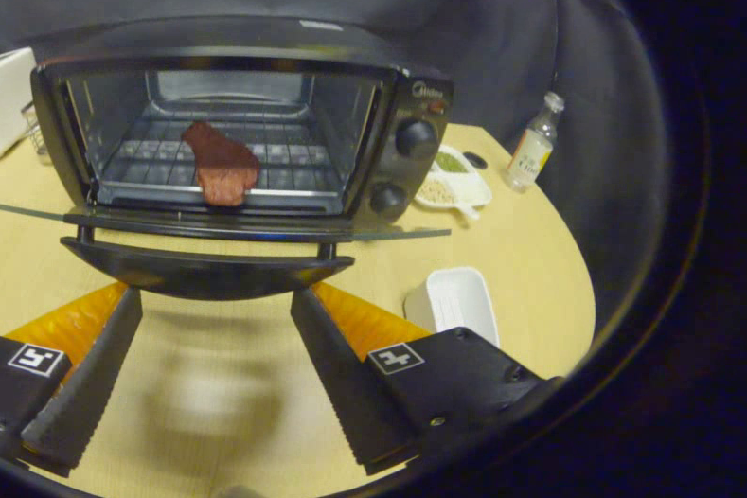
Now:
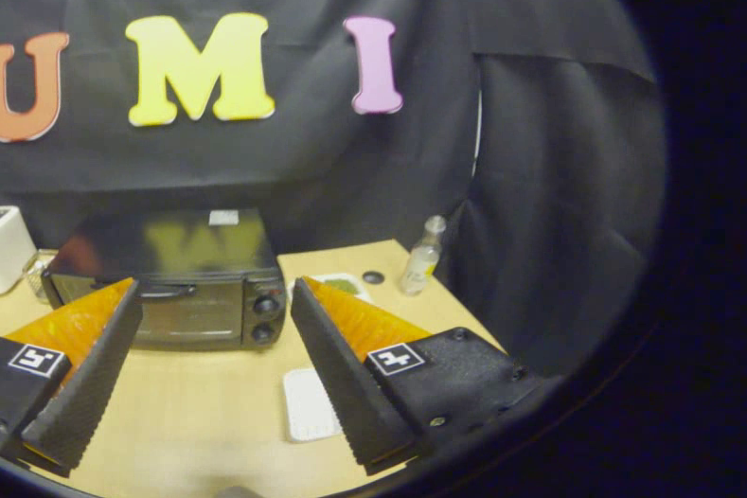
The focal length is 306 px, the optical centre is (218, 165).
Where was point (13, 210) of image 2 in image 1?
[24, 51]
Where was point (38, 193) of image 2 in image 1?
[59, 32]
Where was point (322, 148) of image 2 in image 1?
[411, 4]
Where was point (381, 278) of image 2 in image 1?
[482, 164]
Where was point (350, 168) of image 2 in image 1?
[439, 36]
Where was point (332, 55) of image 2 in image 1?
out of view
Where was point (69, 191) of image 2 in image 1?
[98, 30]
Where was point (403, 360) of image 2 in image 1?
on the gripper
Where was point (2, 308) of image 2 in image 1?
out of view
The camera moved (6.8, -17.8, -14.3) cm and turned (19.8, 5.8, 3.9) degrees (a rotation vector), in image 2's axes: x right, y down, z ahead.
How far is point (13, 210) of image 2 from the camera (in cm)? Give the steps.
In image 1: (24, 51)
Lens distortion: too large to triangulate
Depth by eye ≈ 61.9 cm
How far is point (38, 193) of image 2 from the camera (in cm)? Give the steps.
In image 1: (59, 32)
Lens distortion: too large to triangulate
Depth by eye ≈ 69.4 cm
